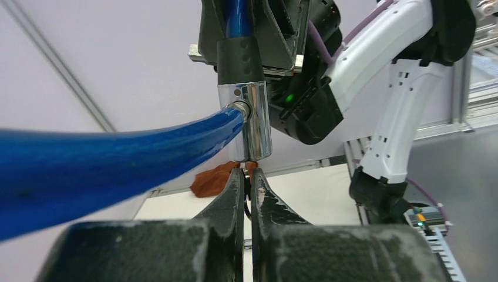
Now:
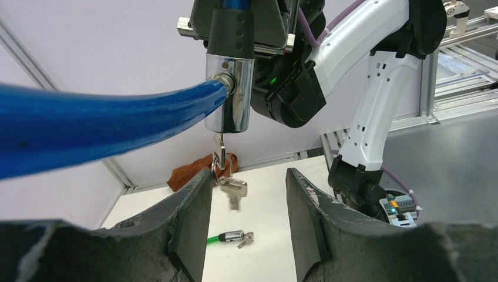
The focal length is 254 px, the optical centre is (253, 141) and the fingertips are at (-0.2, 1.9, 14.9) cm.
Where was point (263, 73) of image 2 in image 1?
[278, 91]
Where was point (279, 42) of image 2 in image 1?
[286, 64]
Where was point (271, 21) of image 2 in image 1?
[276, 45]
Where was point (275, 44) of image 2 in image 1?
[283, 67]
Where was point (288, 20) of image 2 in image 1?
[295, 42]
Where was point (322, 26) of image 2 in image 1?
[339, 41]
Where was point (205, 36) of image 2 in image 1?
[214, 62]
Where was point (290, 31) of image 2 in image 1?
[298, 52]
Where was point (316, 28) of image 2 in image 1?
[333, 43]
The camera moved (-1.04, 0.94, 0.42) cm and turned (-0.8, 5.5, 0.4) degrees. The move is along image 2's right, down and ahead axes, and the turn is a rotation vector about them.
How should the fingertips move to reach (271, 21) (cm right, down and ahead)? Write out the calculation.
Same point in image 1: (276, 45)
Lens distortion: small
Corrected for the turn = (276, 45) rotated by (0.8, -5.5, -0.4) degrees = (251, 41)
Shift in x = 251 - 271 = -20 px
Pixels from centre = 251 - 253 = -2 px
Depth = (focal length × move right - pixels from centre × move ahead) / shift = (254 × (-1.04) - (-2) × 0.42) / (-20) = (-264.16 - (-0.84)) / (-20) = -263.32 / (-20) = 13.2 cm
Right of the camera = (x - centre x) × depth / focal length = (271 - 253) × 13.2 / 254 = 0.9 cm
Down from the camera = (y - centre y) × depth / focal length = (21 - 141) × 13.2 / 254 = -6.2 cm
From the fingertips = (right, down, depth) - fingertips = (0.9, -6.2, 13.2) - (-0.2, 1.9, 14.9) = (1.1, -8.1, -1.7) cm
Would the fingertips close on that exact spot? no
